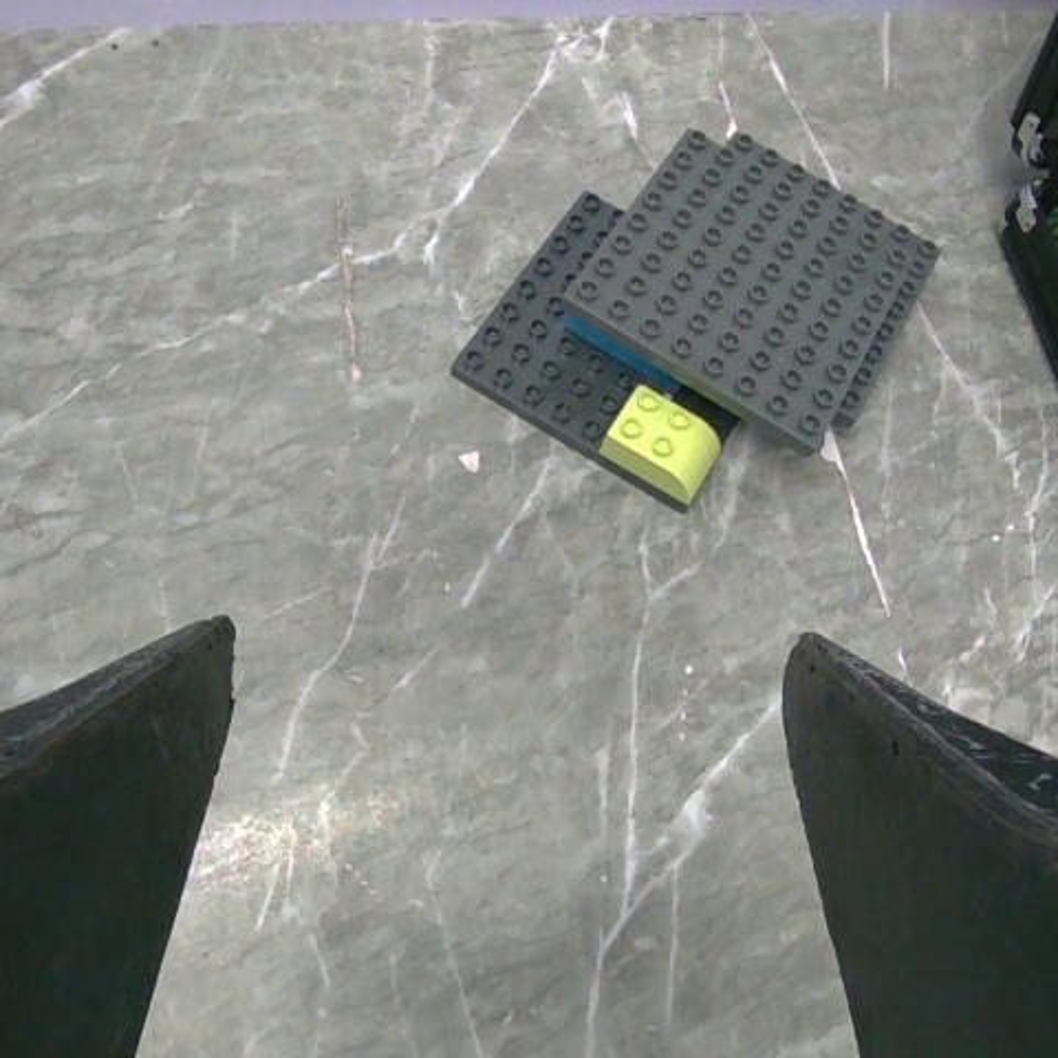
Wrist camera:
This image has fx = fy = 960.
Input: How wide is the yellow-green brick where the fingers would close on it? Give it in millimetres. Tell me briefly.
Output: About 48 mm, judging by the image.
